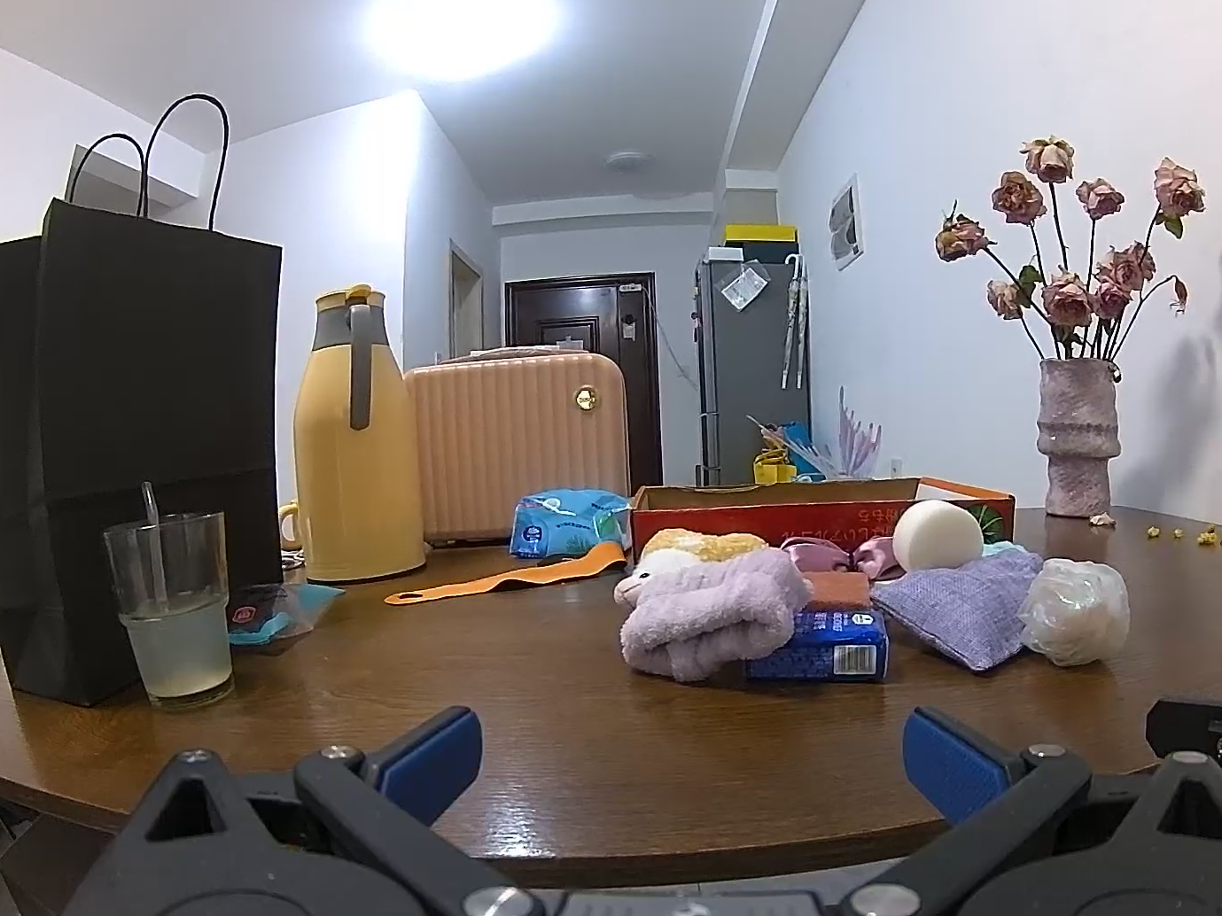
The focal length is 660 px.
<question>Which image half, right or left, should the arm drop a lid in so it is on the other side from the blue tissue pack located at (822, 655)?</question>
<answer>left</answer>
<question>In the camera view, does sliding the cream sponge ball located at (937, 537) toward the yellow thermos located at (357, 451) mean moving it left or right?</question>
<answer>left</answer>
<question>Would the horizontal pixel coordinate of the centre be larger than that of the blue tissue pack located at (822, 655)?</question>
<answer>no</answer>
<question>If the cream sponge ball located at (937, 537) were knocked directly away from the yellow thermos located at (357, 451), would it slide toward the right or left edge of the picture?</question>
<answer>right</answer>
